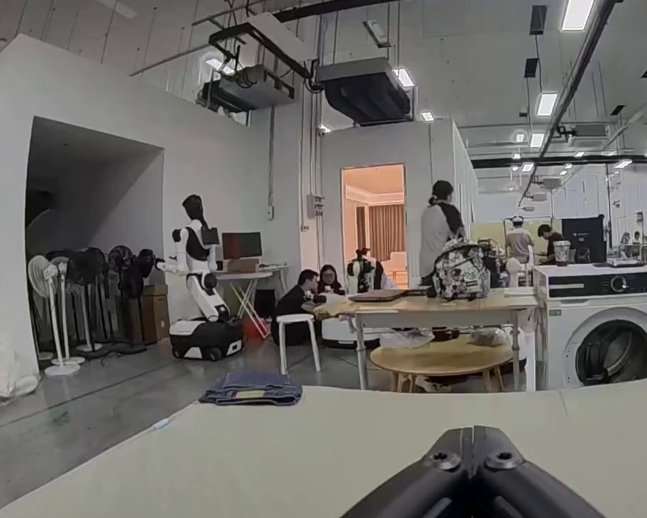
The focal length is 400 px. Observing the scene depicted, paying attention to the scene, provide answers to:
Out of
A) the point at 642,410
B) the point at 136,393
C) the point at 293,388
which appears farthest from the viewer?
the point at 136,393

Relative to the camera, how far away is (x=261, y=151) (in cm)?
672.4

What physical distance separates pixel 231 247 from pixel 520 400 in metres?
5.052

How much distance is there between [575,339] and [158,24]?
7921mm

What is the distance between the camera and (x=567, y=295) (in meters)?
1.345

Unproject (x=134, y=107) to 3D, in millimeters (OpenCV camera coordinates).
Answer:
(-2465, -1780, 4593)

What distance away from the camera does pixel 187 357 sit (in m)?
3.944

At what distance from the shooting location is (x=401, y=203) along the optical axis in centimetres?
661.9

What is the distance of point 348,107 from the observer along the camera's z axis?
235.83 inches

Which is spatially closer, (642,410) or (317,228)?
(642,410)

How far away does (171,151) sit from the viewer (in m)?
5.165

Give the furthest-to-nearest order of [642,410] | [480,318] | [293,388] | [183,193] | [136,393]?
[183,193]
[136,393]
[480,318]
[293,388]
[642,410]

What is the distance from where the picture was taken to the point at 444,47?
7.333 m

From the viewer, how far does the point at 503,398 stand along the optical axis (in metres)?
0.975

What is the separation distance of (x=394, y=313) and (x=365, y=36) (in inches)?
281.38

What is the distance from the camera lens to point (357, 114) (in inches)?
245.99

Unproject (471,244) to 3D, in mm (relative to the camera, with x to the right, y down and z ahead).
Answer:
(676, -67, 1756)

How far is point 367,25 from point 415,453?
761.4cm

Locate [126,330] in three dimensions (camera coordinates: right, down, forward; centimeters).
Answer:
(-248.4, 83.4, 469.5)

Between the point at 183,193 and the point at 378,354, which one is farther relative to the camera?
the point at 183,193

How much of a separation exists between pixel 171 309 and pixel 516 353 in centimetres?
427.9

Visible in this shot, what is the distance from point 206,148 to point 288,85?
164.4 cm

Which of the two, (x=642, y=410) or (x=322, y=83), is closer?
(x=642, y=410)
